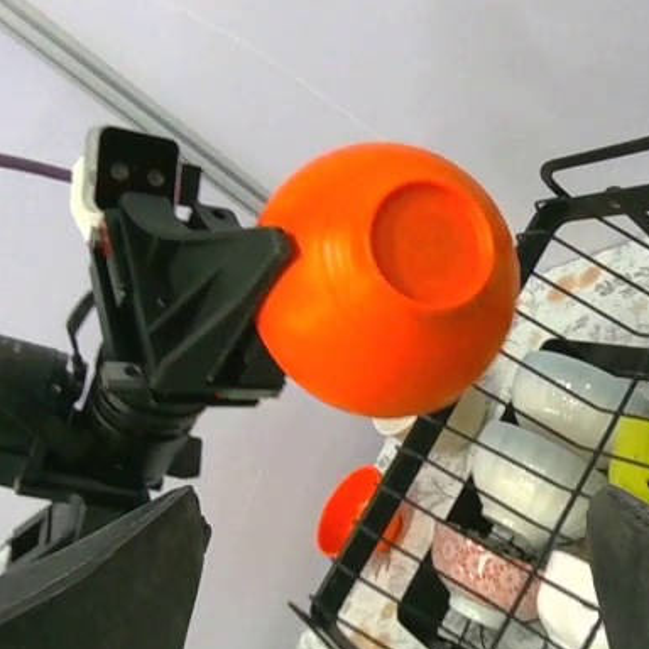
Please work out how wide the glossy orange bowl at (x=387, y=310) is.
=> ~0.087 m
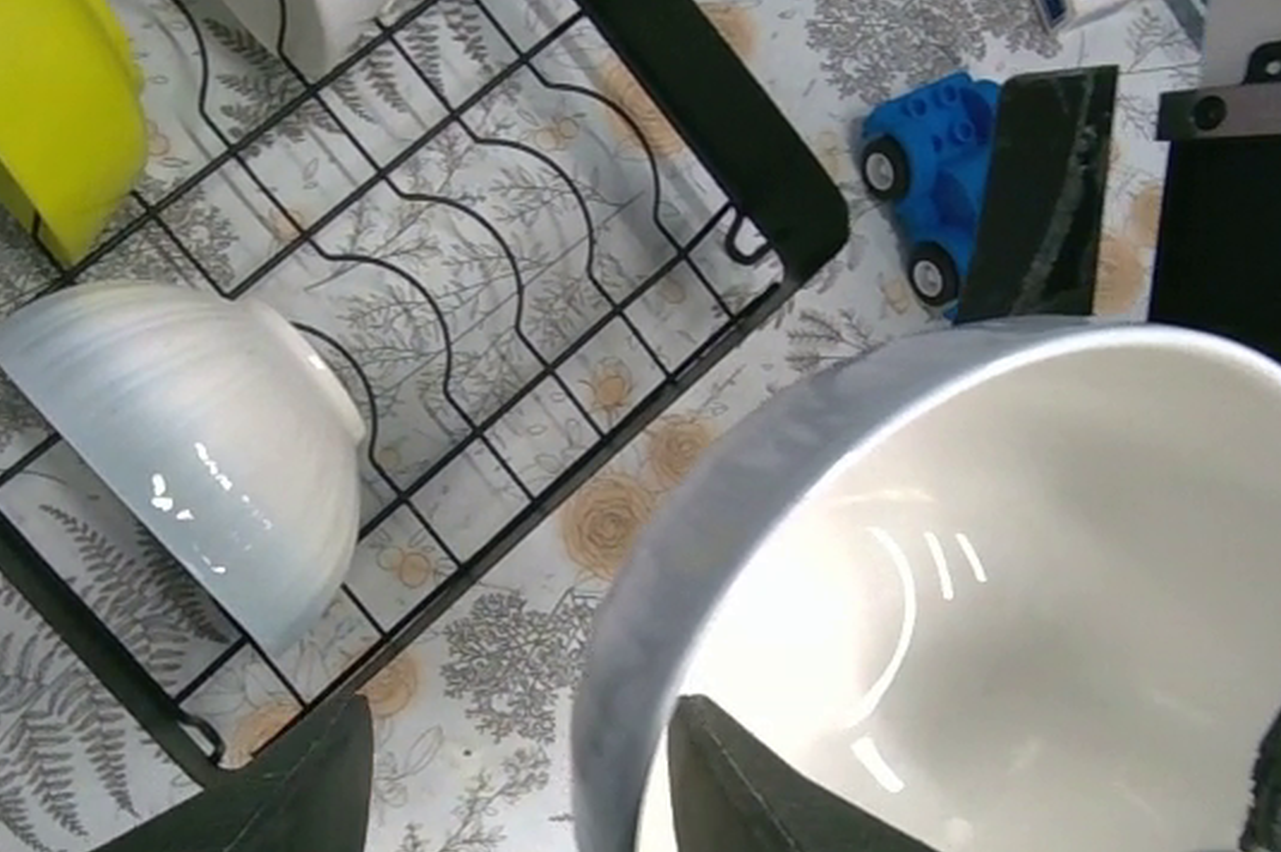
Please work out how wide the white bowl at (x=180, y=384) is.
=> ~0.097 m
